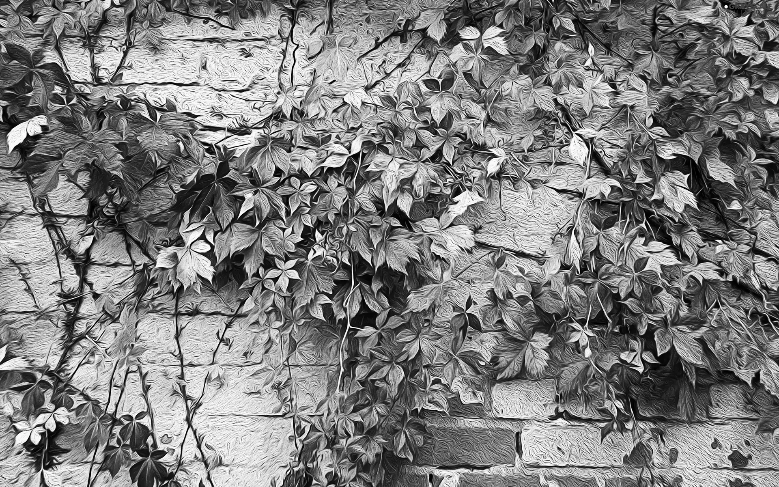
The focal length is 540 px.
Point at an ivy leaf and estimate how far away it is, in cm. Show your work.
Pixel: (446, 238)
Edge pixels: (414, 226), (472, 246)
Size in pixels = √((472 - 414)² + (246 - 226)²) = 61 px
Real size ≈ 9.5 cm
Distance = focal length × real size / size in pixels = 540 × 9.5 / 61 = 84.1 cm
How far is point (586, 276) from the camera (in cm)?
84.2
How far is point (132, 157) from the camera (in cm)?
82.3
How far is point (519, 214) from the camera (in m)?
0.886
